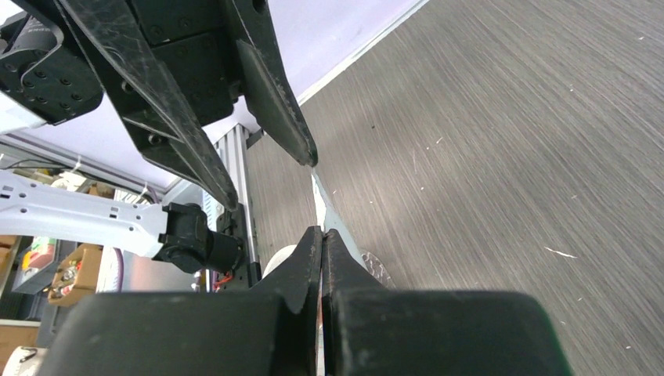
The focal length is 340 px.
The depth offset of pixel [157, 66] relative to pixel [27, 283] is -258 centimeters.
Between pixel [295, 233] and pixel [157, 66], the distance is 41 centimeters.
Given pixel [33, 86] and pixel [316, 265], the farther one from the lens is pixel [33, 86].
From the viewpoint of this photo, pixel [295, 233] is 53 centimeters away.
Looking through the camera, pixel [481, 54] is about 44 centimeters away.
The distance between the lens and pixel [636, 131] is 31 centimeters.
